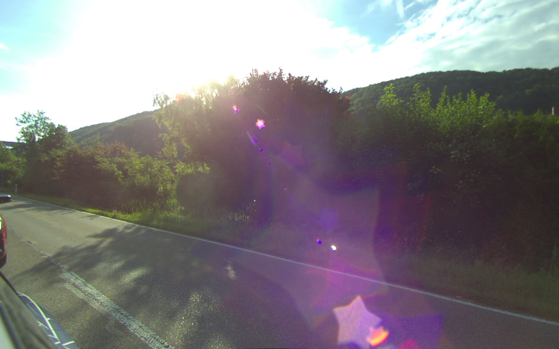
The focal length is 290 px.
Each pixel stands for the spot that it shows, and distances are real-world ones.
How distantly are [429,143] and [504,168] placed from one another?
1.96 meters

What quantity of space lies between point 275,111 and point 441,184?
6213 millimetres

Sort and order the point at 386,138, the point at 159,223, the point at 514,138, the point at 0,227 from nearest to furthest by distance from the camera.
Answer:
the point at 0,227, the point at 514,138, the point at 386,138, the point at 159,223

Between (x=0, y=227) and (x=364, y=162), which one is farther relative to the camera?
(x=364, y=162)

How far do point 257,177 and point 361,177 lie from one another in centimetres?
410

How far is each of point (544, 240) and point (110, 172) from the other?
70.3 ft

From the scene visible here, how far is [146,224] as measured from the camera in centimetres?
959

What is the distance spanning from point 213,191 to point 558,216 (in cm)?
1071

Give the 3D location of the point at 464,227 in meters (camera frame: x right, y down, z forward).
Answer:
(5.08, 1.41, 7.77)

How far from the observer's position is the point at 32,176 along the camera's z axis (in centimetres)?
3940

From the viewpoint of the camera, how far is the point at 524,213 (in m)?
6.99

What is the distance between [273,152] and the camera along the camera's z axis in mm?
11563

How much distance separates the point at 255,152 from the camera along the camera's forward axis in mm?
10636

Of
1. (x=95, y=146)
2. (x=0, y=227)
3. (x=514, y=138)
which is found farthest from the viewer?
(x=95, y=146)

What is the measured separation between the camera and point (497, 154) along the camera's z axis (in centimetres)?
688

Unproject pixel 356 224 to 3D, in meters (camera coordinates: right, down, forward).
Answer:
(2.75, 1.69, 9.83)

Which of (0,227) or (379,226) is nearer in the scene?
(0,227)

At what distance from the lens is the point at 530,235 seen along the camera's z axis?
6.79 m

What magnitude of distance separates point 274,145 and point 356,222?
4.62 m

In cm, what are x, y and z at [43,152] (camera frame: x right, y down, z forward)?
(-3898, -341, 4881)

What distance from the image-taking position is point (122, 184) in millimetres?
18560

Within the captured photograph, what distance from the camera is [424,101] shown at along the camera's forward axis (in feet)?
28.5

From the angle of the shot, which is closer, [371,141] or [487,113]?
[487,113]
